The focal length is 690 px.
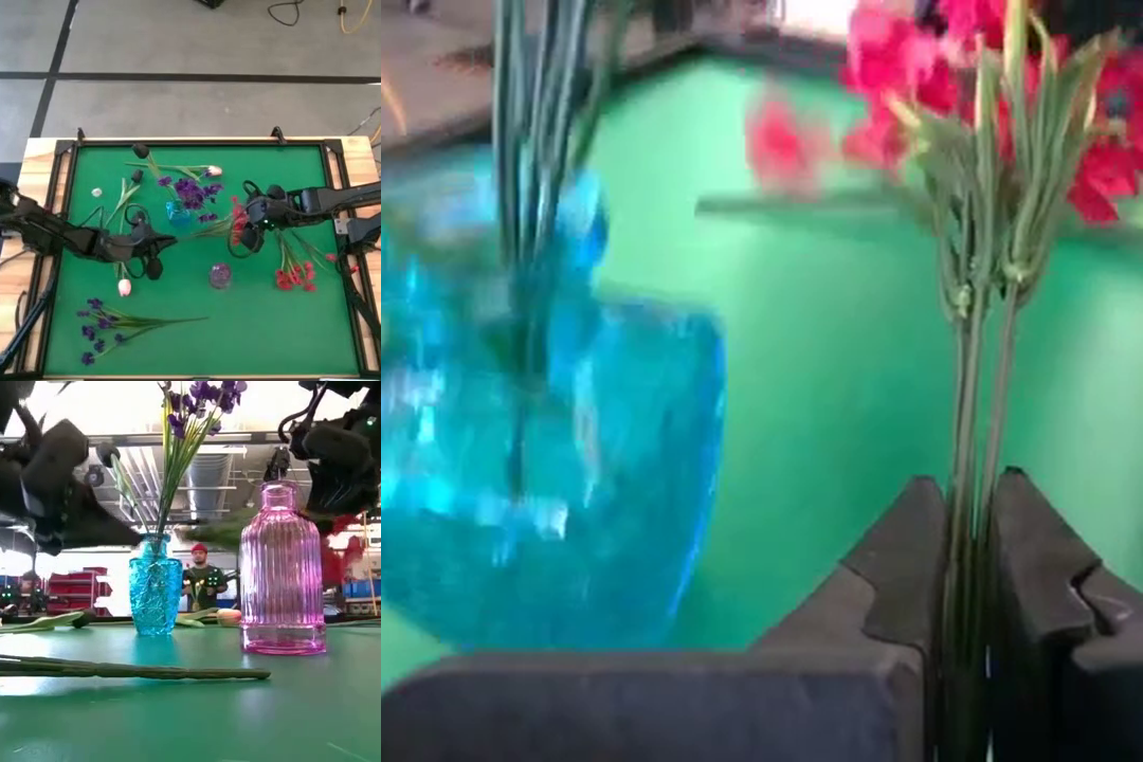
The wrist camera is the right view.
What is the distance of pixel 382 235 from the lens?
0.13 m

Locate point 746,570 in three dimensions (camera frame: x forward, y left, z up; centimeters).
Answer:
(21.9, 0.4, -6.0)

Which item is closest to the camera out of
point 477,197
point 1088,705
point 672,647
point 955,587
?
point 1088,705

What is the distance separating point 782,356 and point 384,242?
19.0 centimetres

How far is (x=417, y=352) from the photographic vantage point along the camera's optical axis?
0.450 feet

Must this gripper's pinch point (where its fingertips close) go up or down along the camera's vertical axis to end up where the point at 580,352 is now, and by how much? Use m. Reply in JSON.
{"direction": "up", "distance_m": 0.026}

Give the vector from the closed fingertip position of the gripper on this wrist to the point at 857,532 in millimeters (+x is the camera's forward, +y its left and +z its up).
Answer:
(122, -3, -31)

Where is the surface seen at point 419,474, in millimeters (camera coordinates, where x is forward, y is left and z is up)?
(134, 60, -17)

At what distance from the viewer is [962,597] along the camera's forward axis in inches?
3.43

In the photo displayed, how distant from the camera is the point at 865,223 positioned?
15.46 inches

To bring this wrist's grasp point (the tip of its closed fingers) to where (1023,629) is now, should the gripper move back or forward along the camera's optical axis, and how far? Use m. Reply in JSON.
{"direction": "back", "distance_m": 0.043}

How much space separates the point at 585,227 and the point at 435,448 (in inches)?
1.90

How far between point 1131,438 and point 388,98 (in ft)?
10.61

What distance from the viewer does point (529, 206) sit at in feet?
0.41

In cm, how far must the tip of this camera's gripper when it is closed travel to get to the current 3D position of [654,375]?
7.1

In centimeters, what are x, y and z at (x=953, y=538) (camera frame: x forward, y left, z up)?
(8.4, -2.4, -2.0)

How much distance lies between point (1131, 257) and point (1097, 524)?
0.20 metres

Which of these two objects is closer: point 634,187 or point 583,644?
point 583,644

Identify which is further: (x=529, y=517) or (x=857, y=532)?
(x=857, y=532)

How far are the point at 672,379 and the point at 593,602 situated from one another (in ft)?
0.16

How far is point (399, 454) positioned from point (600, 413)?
3.4cm

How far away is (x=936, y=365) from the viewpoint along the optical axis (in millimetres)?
293

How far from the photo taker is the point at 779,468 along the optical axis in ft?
0.82

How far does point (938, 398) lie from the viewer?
0.28 meters

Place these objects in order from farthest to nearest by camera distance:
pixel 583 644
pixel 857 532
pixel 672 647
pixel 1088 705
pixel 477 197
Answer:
pixel 857 532
pixel 672 647
pixel 583 644
pixel 477 197
pixel 1088 705

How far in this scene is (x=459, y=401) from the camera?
0.449ft

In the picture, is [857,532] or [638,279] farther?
[638,279]
